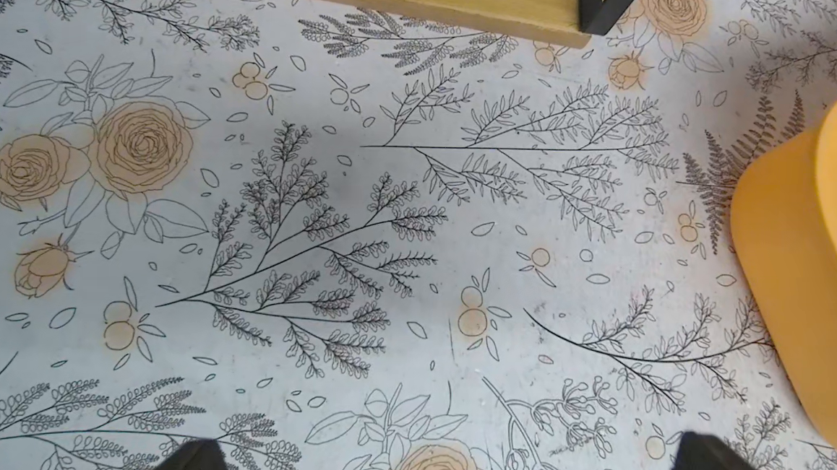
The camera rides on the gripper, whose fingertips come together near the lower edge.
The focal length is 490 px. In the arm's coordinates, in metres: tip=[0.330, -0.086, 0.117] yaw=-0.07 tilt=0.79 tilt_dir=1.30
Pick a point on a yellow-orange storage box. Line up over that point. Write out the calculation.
Yellow-orange storage box: at (790, 262)
Going straight down, the gripper lands at: (387, 397)
Error right in the picture: about 0.161 m
Error up in the picture: about 0.048 m
Picture right, in the arm's axes = (cos(yaw), sin(yaw)) = (cos(-0.07), sin(-0.07)) = (0.998, -0.070)
Picture up, in the arm's axes = (-sin(yaw), cos(yaw)) = (0.070, 0.998)
Move = error right * picture right + error up * picture up = 0.161 * (0.998, -0.070) + 0.048 * (0.070, 0.998) = (0.164, 0.037) m
Target = tip + move = (0.330, -0.086) + (0.164, 0.037) = (0.494, -0.049) m
Distance to move = sqrt(0.164^2 + 0.037^2) = 0.168 m
Lined up before the move (within 0.02 m)? 0.168 >= 0.02, so no
